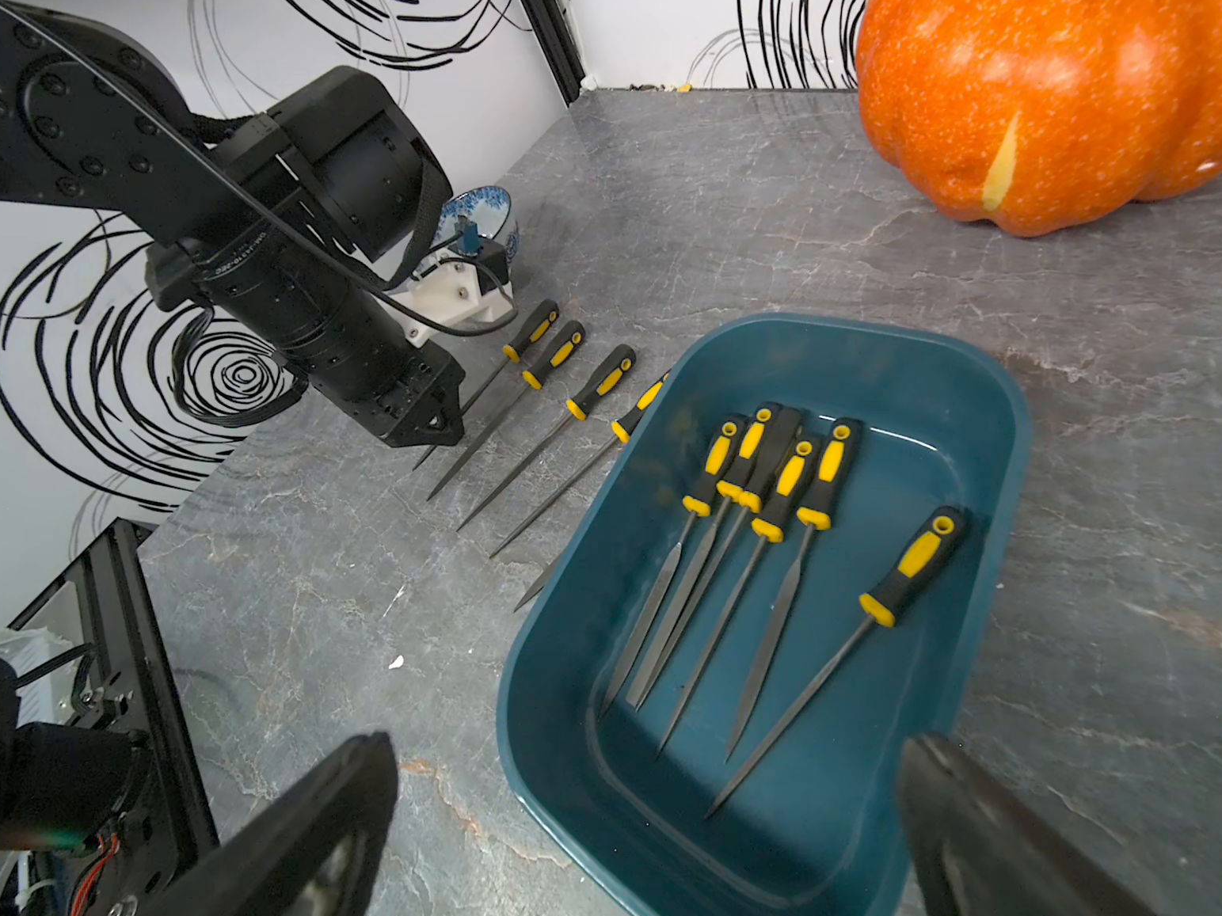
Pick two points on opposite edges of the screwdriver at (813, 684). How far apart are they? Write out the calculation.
True span ≈ 16.7 cm
Edges: (712, 803), (962, 511)
Span in the image = √((962 - 712)² + (803 - 511)²) = 384 px
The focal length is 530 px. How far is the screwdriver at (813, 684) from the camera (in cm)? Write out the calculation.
Distance from the camera = focal length × true span / span in the image = 530 × 16.7 / 384 = 23.0 cm
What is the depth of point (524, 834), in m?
0.26
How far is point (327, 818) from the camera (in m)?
0.08
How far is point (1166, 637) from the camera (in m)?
0.21
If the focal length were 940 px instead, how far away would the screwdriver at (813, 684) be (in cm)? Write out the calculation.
Distance from the camera = focal length × true span / span in the image = 940 × 16.7 / 384 = 40.9 cm
